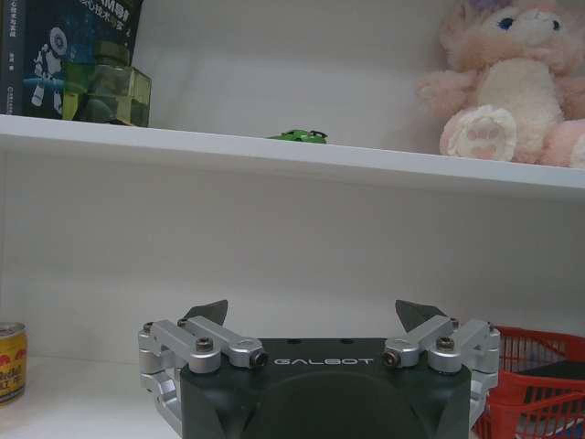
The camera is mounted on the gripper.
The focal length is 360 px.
Query: Along the optical axis, what's the offset from point (119, 117) to point (369, 228)? Report lengths in centimetres. Just the number.
Result: 13.1
Query: Which is nearer in depth, point (103, 191) or point (441, 157)?
Result: point (441, 157)
Query: Let me check the distance from point (289, 26) to point (119, 117). Report lengths in centimetres. Just the number.
Result: 29.5
Query: depth of point (162, 209)
Report lengths in centimetres. Just the number.
Result: 57.3
Query: How far back from the lens is point (289, 26)? Report lengths in centimetres. Just the number.
Result: 55.8
